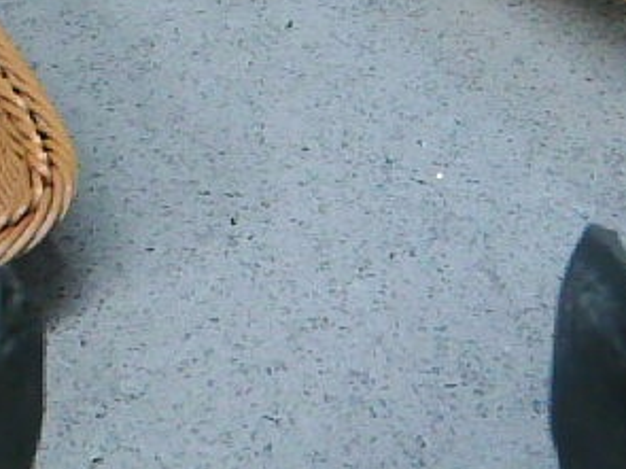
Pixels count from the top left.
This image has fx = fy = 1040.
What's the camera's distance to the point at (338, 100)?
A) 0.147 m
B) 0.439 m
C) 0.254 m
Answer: B)
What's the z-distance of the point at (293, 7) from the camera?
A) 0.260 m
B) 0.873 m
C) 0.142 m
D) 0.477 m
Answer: D)
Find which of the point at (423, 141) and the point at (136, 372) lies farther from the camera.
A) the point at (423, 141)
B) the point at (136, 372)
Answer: A)
